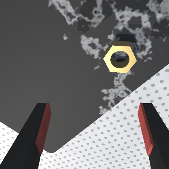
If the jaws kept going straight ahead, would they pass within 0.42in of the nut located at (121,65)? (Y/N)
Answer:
N
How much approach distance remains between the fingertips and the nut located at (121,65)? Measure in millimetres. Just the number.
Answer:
60
